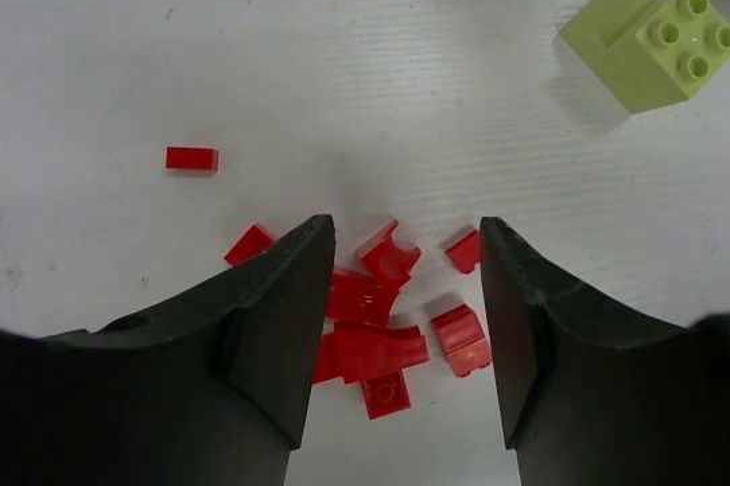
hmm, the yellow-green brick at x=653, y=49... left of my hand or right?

Confirmed: right.

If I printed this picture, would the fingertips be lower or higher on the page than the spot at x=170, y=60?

The fingertips are lower in the picture.

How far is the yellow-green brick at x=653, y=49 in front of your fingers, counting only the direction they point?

That'd be 6.7 centimetres.

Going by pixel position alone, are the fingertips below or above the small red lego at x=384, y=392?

The fingertips appear above the small red lego at x=384, y=392 in the frame.

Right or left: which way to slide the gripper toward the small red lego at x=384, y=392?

Easy: left.

